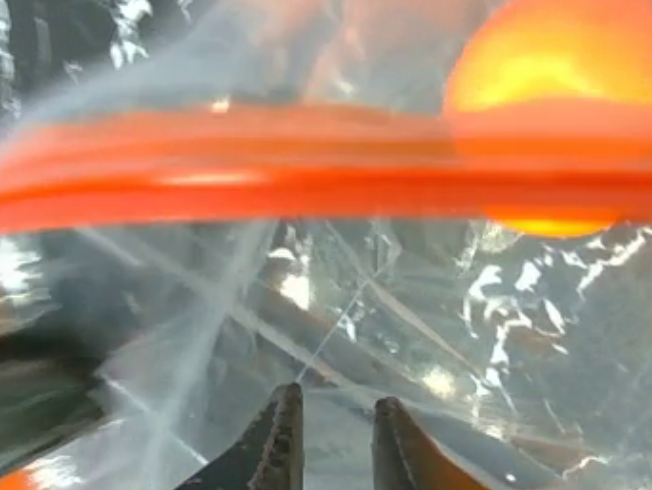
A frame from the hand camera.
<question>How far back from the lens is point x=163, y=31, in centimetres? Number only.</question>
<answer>41.4</answer>
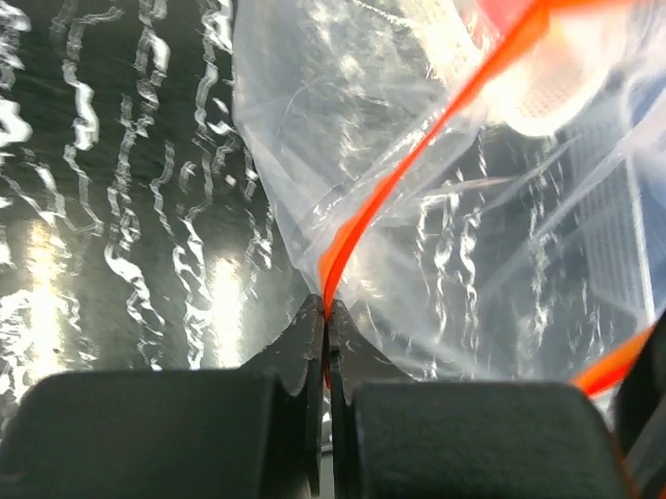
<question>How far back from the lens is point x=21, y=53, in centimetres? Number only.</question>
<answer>30.6</answer>
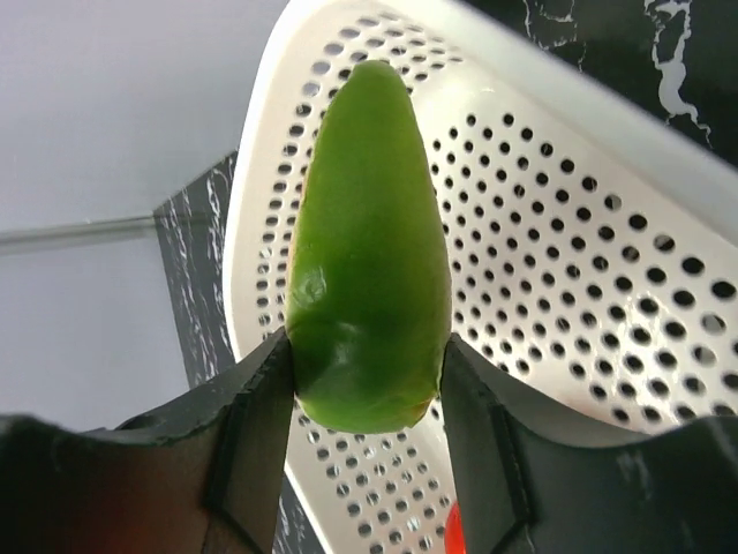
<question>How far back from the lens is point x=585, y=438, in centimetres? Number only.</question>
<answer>6.5</answer>
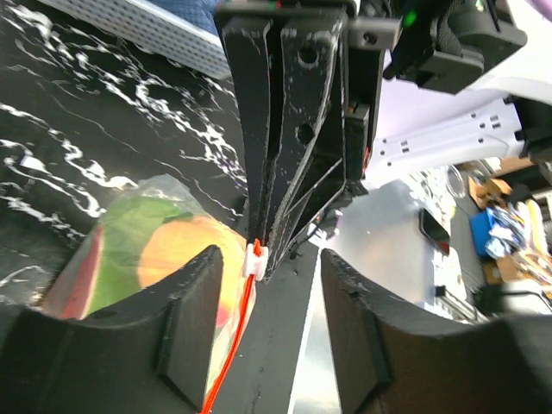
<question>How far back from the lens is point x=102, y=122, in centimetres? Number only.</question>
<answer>41.7</answer>
